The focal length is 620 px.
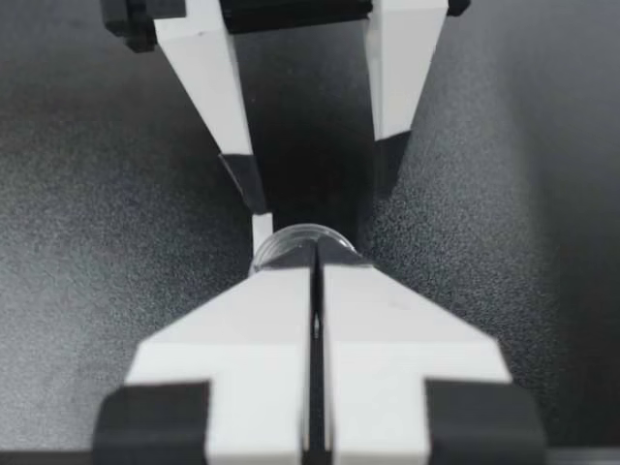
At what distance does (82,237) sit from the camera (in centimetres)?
27.6

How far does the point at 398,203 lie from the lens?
0.907ft

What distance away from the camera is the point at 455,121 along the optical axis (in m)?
0.293

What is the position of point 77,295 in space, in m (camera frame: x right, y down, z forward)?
(-0.098, 0.023, 0.265)

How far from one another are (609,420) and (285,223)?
15.3 cm

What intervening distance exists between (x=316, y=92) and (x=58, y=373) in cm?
17.3

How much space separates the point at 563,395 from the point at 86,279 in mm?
203

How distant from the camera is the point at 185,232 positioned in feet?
0.903

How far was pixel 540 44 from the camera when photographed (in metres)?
0.311

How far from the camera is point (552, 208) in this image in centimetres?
27.4

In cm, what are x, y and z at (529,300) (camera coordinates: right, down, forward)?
(9.3, 2.5, 25.8)

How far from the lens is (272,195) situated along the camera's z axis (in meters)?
0.280

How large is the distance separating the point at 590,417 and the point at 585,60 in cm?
17.4

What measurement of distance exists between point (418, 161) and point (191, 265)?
0.113 m

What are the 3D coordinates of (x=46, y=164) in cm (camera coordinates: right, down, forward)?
(-12.3, -3.6, 29.0)

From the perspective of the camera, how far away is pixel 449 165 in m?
0.284

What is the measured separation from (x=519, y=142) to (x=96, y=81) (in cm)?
20.8

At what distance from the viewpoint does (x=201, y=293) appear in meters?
0.264
